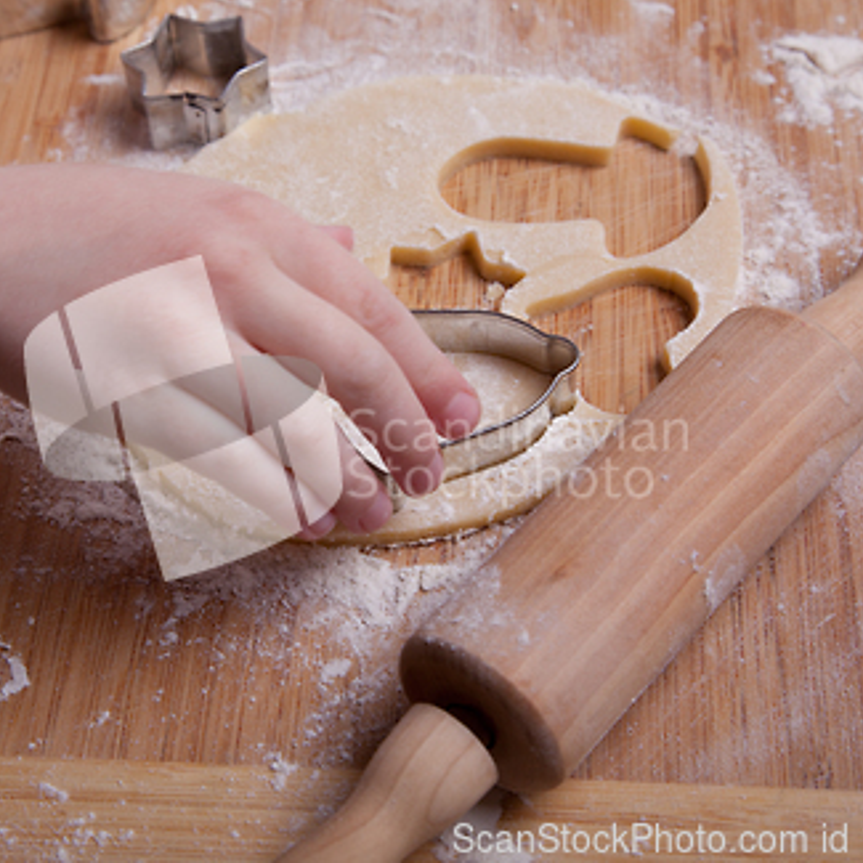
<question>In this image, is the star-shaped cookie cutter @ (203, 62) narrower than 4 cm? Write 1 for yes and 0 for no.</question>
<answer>0</answer>
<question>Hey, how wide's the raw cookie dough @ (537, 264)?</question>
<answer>18.7 cm</answer>
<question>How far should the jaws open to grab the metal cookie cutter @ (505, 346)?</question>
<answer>5.6 cm</answer>
